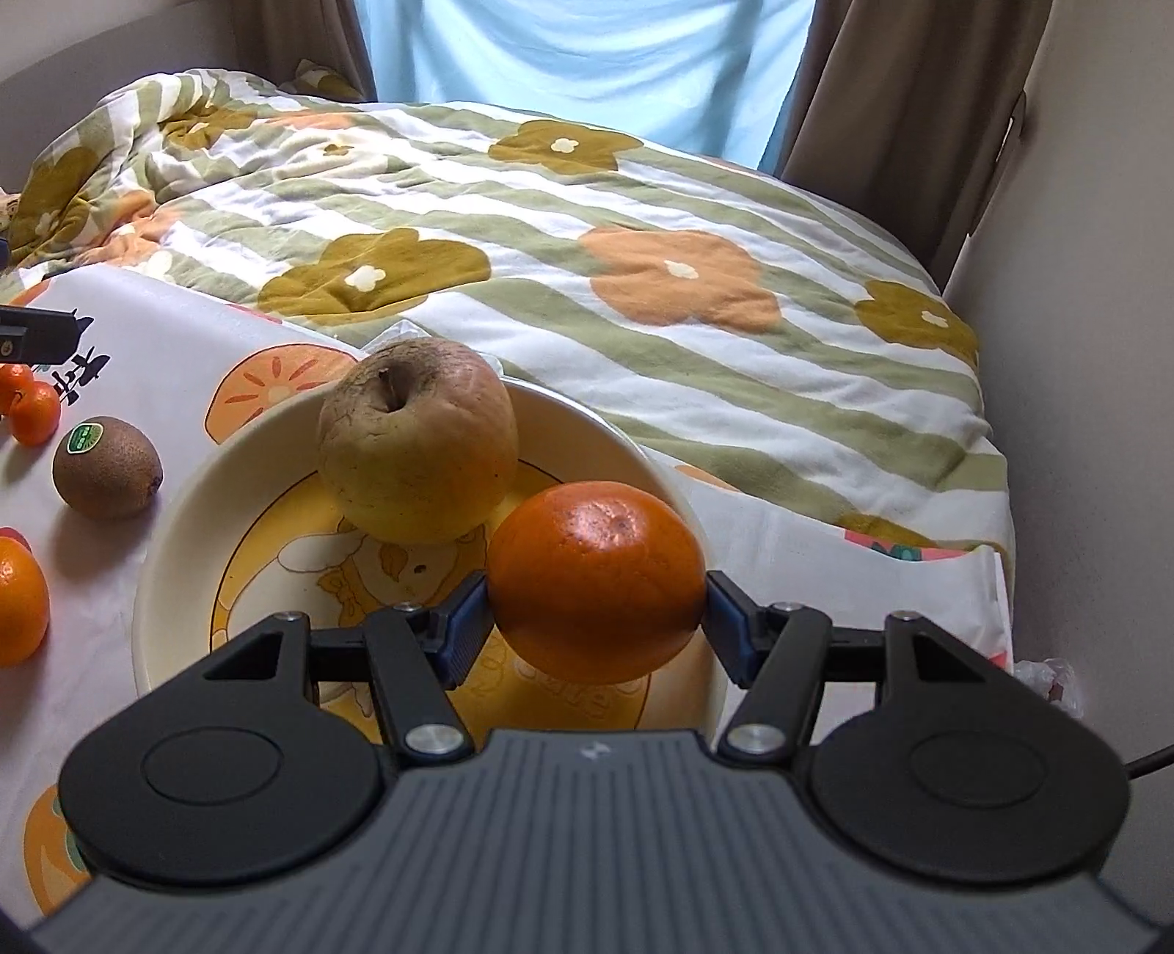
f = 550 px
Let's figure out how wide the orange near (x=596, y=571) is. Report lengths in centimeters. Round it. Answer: 5 cm
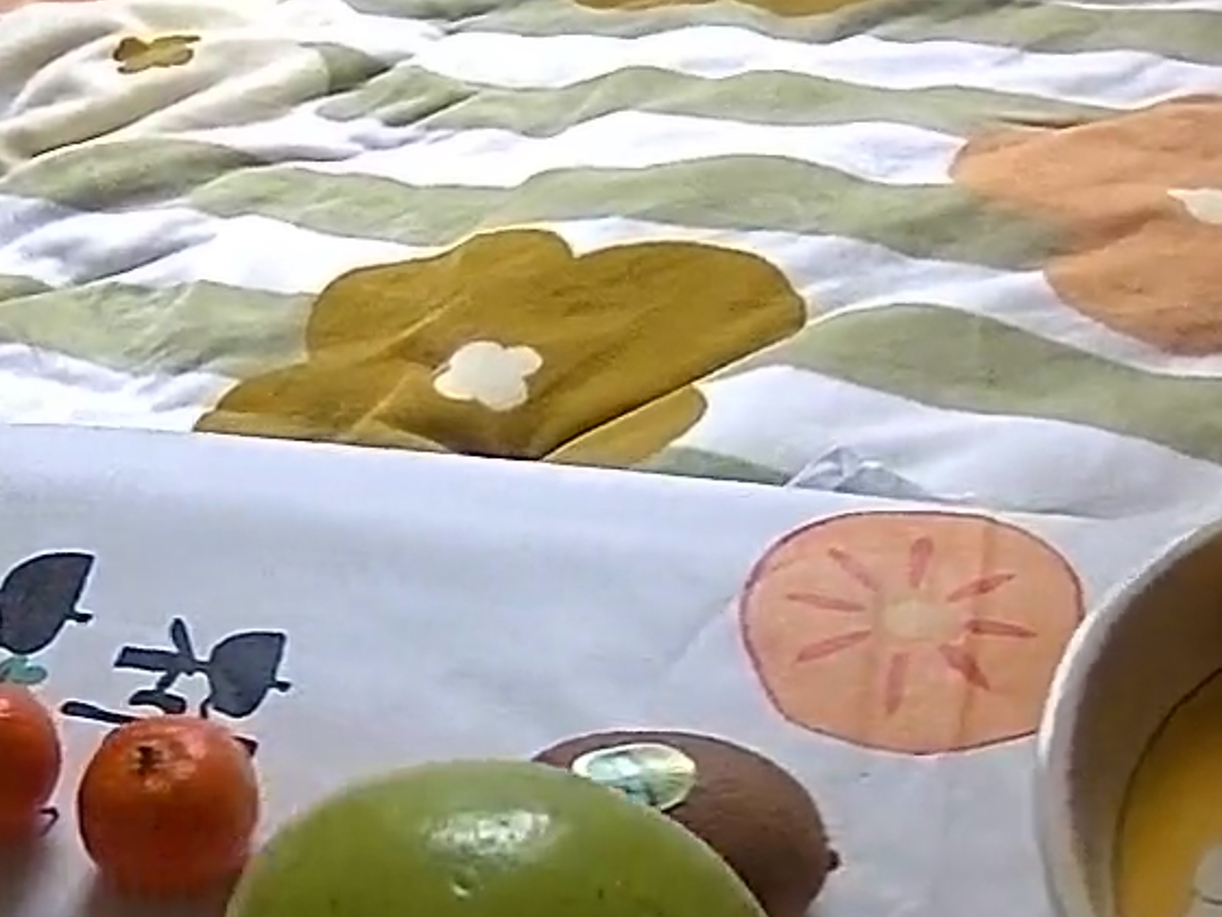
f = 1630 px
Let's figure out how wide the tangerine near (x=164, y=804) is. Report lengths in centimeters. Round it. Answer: 4 cm
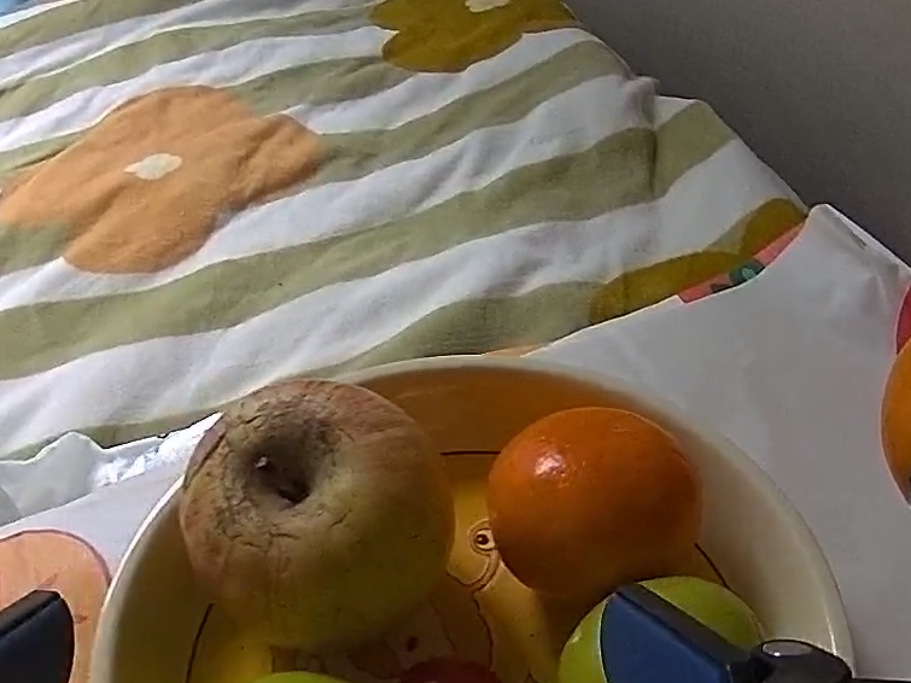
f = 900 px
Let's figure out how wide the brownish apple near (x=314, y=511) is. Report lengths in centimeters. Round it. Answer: 7 cm
